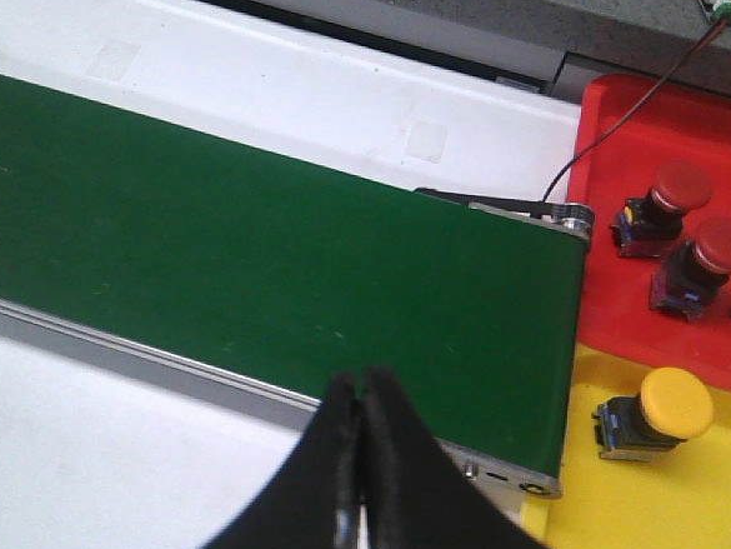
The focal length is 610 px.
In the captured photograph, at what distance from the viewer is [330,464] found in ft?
0.27

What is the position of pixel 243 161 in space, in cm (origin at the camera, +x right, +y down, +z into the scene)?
(-7.8, -7.2, 38.8)

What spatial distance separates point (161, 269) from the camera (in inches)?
13.76

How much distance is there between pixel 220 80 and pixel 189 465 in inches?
12.40

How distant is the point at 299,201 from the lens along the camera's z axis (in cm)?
37.7

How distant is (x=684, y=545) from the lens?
1.198 ft

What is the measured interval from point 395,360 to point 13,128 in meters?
0.28

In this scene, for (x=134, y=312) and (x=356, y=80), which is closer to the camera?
(x=134, y=312)

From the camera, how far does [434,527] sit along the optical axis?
6.7 cm

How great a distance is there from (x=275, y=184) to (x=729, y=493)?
0.33 meters

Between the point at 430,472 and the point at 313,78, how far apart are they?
49.1cm

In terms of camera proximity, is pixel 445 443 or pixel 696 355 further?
pixel 696 355

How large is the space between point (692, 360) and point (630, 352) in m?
0.04

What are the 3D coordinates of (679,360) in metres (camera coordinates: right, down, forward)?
(0.193, 0.053, 0.387)

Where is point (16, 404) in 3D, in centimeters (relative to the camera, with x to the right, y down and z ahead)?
(-21.2, 7.9, 37.7)

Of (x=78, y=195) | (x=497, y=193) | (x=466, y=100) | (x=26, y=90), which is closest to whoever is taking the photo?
(x=78, y=195)

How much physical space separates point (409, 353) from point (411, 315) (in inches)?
0.88

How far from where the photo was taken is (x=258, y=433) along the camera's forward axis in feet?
1.25

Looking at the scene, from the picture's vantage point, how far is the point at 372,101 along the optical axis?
1.703 feet

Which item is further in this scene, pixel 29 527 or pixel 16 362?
pixel 16 362

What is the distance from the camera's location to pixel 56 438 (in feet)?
1.21

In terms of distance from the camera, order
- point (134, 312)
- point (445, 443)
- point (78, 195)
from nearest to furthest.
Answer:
point (445, 443) < point (134, 312) < point (78, 195)

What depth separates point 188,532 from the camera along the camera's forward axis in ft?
1.15
